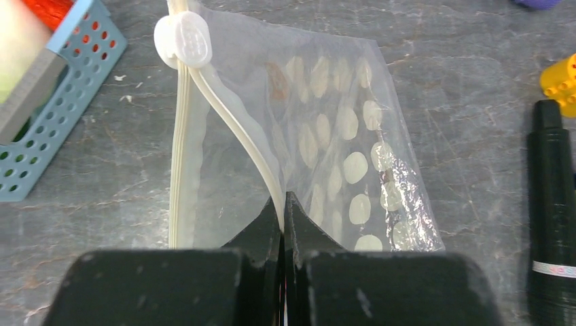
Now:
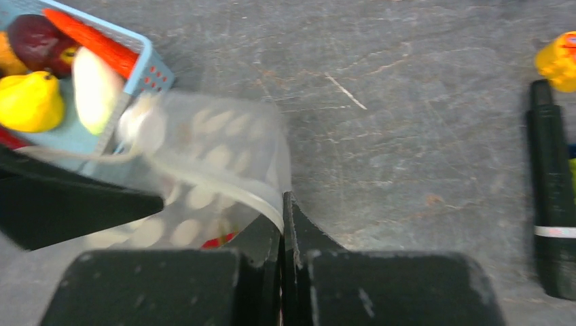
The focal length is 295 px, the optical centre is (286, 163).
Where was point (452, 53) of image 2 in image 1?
[457, 60]
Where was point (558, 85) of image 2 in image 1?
[562, 108]
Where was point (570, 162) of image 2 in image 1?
[574, 193]
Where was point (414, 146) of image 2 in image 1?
[409, 159]
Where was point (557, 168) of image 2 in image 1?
[562, 198]
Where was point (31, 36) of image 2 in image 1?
out of view
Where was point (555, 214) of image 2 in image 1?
[558, 249]
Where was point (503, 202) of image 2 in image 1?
[499, 231]
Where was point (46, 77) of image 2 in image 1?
out of view
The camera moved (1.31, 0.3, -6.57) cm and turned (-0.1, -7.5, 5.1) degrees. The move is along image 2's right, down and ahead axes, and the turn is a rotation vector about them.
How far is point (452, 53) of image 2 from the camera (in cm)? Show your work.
Match in image 1: (457, 60)
Lens distortion: small
Without the rotation = (457, 60) rotated by (0.1, 7.5, -5.1) degrees = (502, 32)
Parallax in x = 502 - 452 = 50 px
Pixels from centre = 502 - 286 = 216 px
Depth = (focal length * move right - pixels from centre * move ahead) / parallax = (295 * 1.31 - 216 * (-6.57)) / 50 = (386.45 - (-1419.12)) / 50 = 1805.57 / 50 = 36.1 cm
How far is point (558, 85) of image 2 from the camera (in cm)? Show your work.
Match in image 1: (562, 108)
Lens distortion: small
Without the rotation = (562, 108) rotated by (0.1, 7.5, -5.1) degrees = (638, 69)
Parallax in x = 638 - 558 = 80 px
Pixels from centre = 638 - 286 = 352 px
Depth = (focal length * move right - pixels from centre * move ahead) / parallax = (295 * 1.31 - 352 * (-6.57)) / 80 = (386.45 - (-2312.64)) / 80 = 2699.09 / 80 = 33.7 cm
